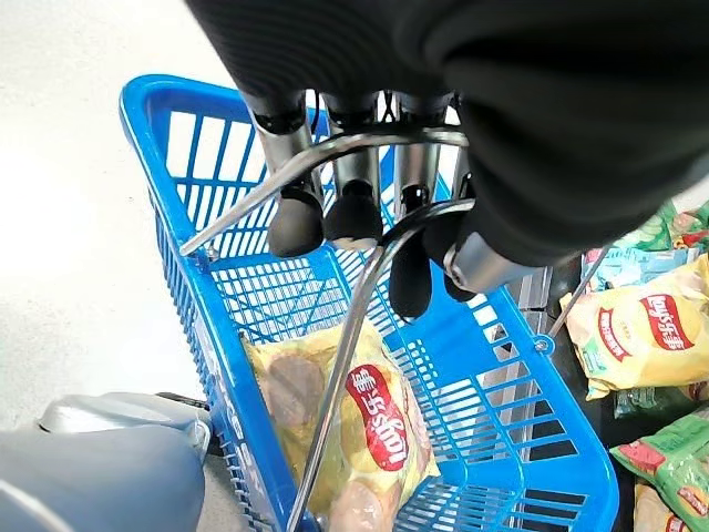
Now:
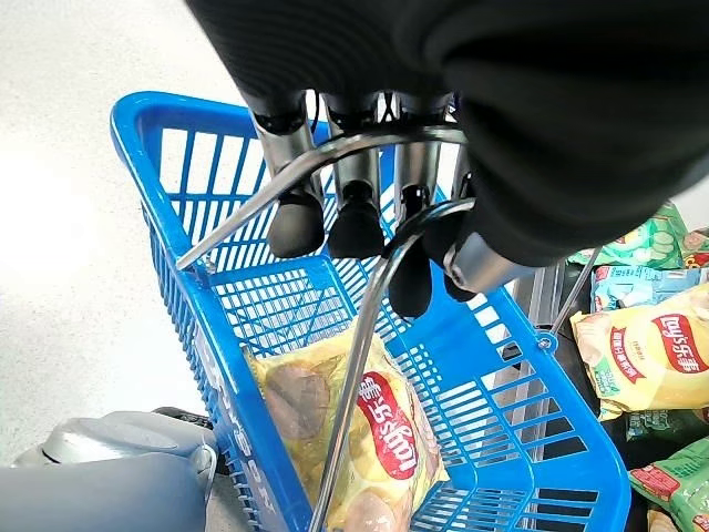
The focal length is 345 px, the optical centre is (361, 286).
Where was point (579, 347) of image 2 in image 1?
[569, 328]
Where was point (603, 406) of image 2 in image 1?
[591, 384]
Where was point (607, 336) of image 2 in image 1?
[596, 316]
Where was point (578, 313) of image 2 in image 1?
[568, 294]
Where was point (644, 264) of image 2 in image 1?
[633, 246]
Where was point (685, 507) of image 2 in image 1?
[669, 480]
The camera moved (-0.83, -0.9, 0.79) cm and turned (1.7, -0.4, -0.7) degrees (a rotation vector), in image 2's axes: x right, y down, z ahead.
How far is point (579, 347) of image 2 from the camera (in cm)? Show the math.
In image 1: (569, 328)
Lens distortion: small
With the camera's turn undone = (569, 328) rotated by (-1.7, 0.4, 0.7) degrees = (573, 341)
Shift in x = 573 - 579 = -6 px, too small to triangulate
Depth by eye ~ 65.5 cm
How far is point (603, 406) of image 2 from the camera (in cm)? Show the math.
In image 1: (591, 384)
Lens distortion: small
With the camera's turn undone = (591, 384) rotated by (-1.7, 0.4, 0.7) degrees = (595, 399)
Shift in x = 595 - 603 = -8 px, too small to triangulate
Depth by eye ~ 60.6 cm
